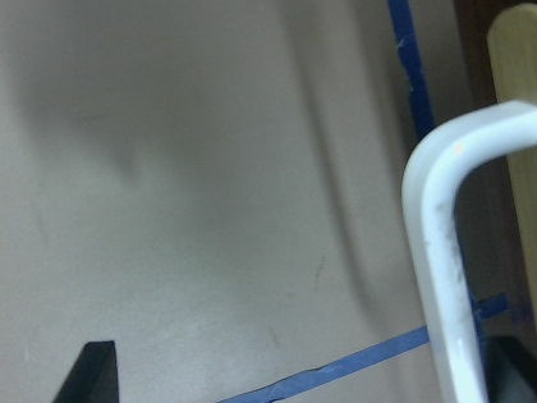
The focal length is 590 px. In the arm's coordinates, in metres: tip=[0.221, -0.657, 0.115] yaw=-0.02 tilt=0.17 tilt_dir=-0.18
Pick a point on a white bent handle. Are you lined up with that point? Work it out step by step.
White bent handle: at (450, 251)
Spot straight below the gripper: (234, 227)
Offset right in the picture ≈ 0.047 m
Offset up in the picture ≈ 0.023 m, after correcting for the viewing angle (in raw pixels, the point is below the landing spot)
Picture right, in the arm's axes = (cos(yaw), sin(yaw)) = (cos(-0.02), sin(-0.02)) = (1.000, -0.020)
Picture up, in the arm's axes = (-sin(yaw), cos(yaw)) = (0.020, 1.000)
Move = offset right × picture right + offset up × picture up = 0.047 × (1.000, -0.020) + 0.023 × (0.020, 1.000) = (0.047, 0.022) m
Target = tip + move = (0.221, -0.657) + (0.047, 0.022) = (0.268, -0.635) m
Length of the move = √(0.047² + 0.022²) = 0.052 m
Lined up (within 0.02 m)? 0.052 ≥ 0.02, so no
